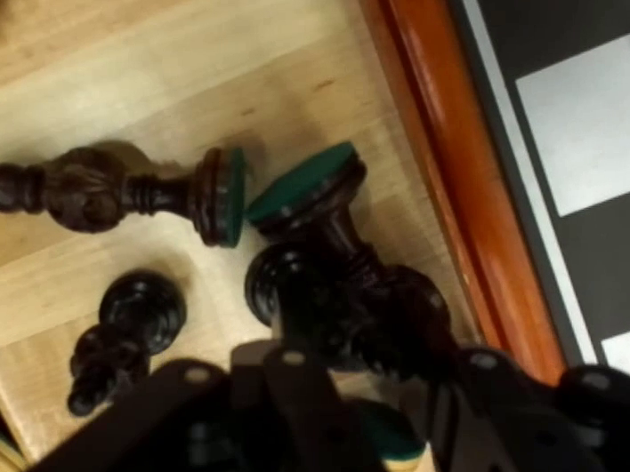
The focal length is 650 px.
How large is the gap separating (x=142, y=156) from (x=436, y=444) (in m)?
0.123

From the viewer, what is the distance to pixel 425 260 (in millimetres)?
211

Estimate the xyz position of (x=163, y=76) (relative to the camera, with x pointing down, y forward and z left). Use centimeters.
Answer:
(-4.9, 19.9, 4.7)

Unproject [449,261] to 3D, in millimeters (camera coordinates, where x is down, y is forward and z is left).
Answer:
(8, 209, -41)

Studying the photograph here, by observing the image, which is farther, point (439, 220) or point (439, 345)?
point (439, 220)

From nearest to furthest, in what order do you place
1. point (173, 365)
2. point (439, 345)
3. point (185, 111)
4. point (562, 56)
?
point (173, 365)
point (439, 345)
point (562, 56)
point (185, 111)

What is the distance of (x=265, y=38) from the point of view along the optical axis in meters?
0.197

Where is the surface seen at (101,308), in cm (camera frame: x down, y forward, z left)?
(2.4, 20.7, 7.0)

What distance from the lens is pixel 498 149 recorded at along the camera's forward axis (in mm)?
185

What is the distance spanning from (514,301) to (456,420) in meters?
0.069

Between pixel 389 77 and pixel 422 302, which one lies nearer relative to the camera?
pixel 422 302

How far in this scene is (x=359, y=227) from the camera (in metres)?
0.209

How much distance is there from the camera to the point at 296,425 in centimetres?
9.7

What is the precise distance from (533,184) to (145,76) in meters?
0.117

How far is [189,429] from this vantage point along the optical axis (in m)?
0.108

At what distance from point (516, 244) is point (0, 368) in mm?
176

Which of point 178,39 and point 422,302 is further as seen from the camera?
point 178,39

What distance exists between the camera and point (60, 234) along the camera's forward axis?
0.690 ft

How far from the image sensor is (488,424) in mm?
110

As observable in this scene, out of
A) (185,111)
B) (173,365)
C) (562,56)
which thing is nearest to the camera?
(173,365)

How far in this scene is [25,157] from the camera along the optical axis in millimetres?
204

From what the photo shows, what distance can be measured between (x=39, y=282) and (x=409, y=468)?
0.443ft

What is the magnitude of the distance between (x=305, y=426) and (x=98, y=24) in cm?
15.0
